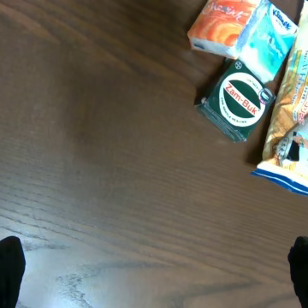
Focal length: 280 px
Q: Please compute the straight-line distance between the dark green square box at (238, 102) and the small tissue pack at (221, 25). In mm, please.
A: about 76 mm
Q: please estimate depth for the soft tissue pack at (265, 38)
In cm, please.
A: about 28.7 cm
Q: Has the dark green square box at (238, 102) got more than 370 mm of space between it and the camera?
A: nope
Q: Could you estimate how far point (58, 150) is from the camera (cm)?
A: about 26.1 cm
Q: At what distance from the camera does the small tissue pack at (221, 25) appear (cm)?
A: about 26.1 cm
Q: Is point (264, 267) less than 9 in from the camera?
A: nope
